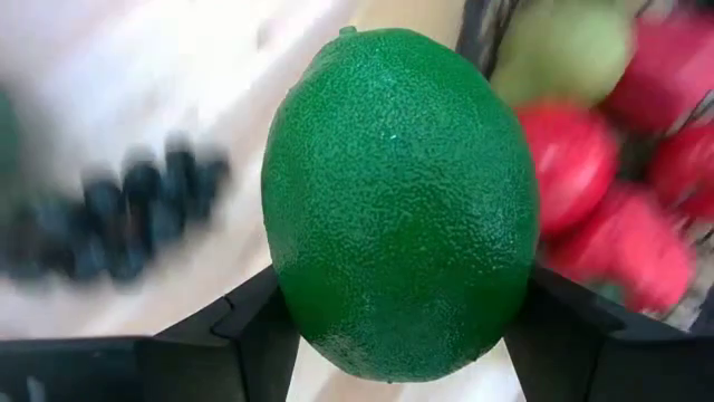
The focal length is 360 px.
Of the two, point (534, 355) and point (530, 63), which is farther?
point (530, 63)

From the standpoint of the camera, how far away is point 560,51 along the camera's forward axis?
0.742 feet

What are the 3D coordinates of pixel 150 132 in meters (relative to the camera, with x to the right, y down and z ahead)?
(-0.140, -0.048, 0.238)

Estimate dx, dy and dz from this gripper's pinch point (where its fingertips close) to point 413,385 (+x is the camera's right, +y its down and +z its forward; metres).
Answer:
(0.027, 0.108, 0.144)

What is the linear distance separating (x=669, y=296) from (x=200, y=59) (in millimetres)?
336

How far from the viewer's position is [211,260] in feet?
0.776

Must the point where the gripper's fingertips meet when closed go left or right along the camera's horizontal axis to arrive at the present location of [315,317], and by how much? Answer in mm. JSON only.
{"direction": "left", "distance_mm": 21}

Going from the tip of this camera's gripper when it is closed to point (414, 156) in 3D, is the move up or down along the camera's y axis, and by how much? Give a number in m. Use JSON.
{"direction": "up", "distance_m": 0.029}

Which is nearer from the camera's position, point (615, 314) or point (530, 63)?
point (615, 314)

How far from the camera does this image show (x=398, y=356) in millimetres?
83

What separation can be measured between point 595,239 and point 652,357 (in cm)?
19.8

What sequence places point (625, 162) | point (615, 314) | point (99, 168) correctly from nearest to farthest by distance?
1. point (615, 314)
2. point (99, 168)
3. point (625, 162)

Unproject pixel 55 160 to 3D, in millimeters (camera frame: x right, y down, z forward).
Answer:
(-191, -28, 224)

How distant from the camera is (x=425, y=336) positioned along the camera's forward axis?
0.080m

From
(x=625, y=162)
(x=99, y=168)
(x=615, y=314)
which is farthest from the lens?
(x=625, y=162)

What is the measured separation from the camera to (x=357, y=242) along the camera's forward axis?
75 mm

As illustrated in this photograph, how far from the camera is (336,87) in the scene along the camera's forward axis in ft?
0.253

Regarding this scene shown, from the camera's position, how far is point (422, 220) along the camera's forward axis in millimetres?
73

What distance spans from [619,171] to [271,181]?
1.064ft

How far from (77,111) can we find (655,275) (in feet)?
1.218

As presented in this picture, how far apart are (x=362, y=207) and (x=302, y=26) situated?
0.802 ft

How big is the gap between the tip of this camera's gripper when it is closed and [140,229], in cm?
14.7

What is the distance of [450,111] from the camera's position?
2.86 inches

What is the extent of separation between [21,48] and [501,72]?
1.044ft

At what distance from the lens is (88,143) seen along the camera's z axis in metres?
0.229

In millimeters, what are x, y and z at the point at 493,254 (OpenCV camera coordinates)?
(28, 10, 76)

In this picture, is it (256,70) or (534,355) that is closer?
(534,355)
